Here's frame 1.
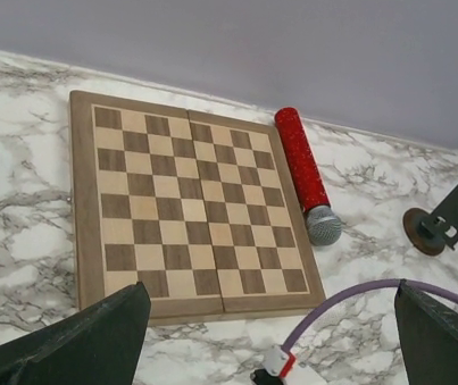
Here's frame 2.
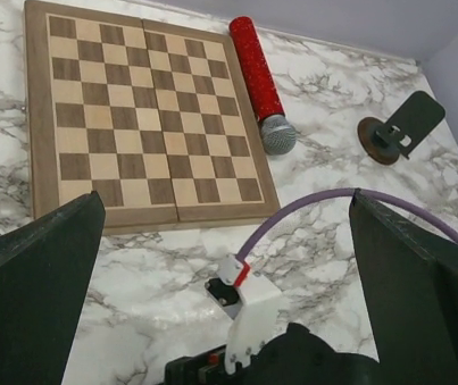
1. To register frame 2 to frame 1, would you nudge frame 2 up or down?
down
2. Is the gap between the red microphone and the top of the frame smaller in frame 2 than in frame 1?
yes
